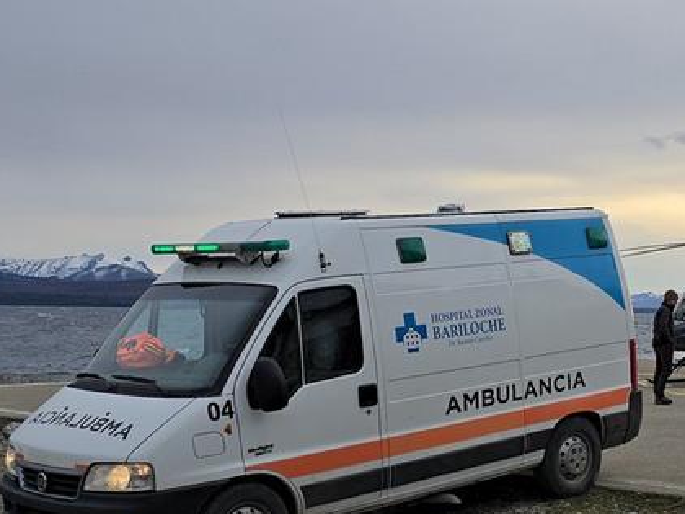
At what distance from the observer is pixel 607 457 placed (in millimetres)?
12092

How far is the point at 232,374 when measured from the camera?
7.98 m

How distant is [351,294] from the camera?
8.66m

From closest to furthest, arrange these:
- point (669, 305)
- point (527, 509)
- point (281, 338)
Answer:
1. point (281, 338)
2. point (527, 509)
3. point (669, 305)

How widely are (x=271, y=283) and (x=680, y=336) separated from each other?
49.8 ft

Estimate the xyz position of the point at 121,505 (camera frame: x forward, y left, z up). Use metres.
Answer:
(7.52, 1.26, -1.45)

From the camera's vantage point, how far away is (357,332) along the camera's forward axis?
8.63 metres

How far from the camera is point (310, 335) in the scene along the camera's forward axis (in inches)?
331

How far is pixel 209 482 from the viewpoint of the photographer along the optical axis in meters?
7.72

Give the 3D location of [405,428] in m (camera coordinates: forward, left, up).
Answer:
(8.80, -0.45, -1.21)

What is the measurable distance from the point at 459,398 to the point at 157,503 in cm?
256

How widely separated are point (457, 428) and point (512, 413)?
24.6 inches

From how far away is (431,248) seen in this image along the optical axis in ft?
30.3

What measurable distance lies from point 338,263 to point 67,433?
6.72 feet

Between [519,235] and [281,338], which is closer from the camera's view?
[281,338]

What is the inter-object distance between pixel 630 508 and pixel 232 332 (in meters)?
3.61

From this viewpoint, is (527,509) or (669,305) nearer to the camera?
(527,509)

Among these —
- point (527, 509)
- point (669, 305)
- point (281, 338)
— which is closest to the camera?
point (281, 338)

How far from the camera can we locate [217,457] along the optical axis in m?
7.77

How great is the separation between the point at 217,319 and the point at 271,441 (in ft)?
3.03

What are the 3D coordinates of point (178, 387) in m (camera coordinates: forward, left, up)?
(8.02, 1.00, -0.82)

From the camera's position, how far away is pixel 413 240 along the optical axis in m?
9.17
